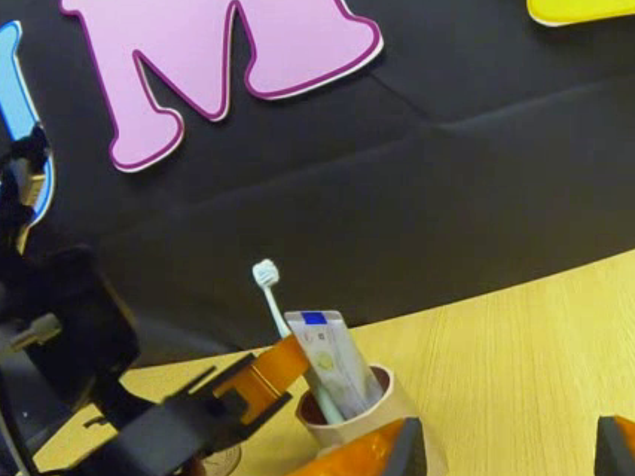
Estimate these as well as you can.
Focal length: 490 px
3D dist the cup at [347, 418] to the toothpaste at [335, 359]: 51 mm
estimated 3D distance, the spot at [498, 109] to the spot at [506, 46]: 74 mm
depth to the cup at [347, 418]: 301 mm
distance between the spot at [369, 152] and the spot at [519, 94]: 174 mm
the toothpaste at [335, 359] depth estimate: 293 mm
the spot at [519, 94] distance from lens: 428 mm
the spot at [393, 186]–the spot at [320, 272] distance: 169 mm
